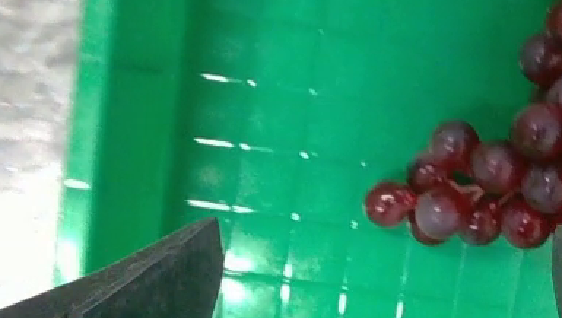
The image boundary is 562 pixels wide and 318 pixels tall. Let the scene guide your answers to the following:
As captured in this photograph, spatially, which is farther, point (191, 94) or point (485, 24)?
point (191, 94)

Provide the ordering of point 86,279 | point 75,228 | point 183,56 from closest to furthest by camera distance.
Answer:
point 86,279 → point 75,228 → point 183,56

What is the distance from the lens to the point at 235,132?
282 millimetres

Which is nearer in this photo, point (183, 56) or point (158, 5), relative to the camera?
point (158, 5)

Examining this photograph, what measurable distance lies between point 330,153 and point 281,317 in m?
0.077

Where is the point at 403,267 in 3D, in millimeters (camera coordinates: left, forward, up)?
(-55, 278, -48)

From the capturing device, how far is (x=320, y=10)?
0.891 feet

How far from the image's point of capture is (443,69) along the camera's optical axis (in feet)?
0.873

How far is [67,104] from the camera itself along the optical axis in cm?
29.3

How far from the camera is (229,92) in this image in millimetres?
280

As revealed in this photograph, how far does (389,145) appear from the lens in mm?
273

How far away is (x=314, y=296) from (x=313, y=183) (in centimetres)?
5.1

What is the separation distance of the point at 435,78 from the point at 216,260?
152mm

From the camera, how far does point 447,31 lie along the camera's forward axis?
264 millimetres

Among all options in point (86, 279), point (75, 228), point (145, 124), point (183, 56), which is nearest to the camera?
point (86, 279)

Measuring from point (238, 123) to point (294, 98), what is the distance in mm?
26

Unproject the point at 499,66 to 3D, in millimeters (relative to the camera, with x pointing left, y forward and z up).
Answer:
(-94, 262, 40)

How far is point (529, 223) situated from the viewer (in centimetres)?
22.5

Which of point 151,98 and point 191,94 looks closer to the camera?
point 151,98

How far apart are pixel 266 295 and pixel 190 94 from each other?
0.094 m

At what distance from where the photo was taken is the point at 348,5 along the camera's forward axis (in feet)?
0.884

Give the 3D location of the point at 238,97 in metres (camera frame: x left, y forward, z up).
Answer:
(0.017, 0.280, 0.027)

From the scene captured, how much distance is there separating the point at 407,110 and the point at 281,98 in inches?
2.16
